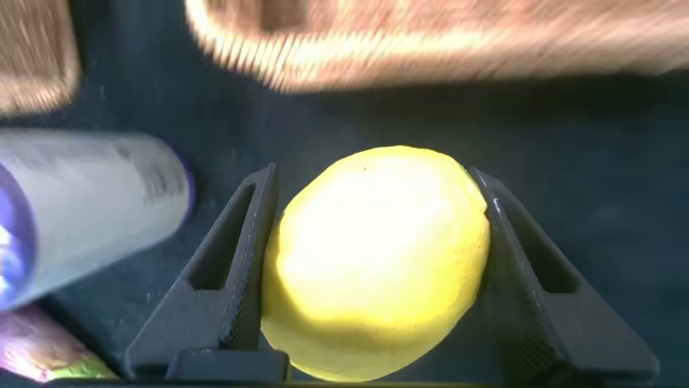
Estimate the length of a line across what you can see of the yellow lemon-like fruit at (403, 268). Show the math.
Real size ≈ 6.0 cm
Edges: (267, 249), (479, 279)
Apparent size = √((479 - 267)² + (279 - 249)²) = 214 px
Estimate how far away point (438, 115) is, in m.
0.192
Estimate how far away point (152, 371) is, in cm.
6.5
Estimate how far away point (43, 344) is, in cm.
21.5
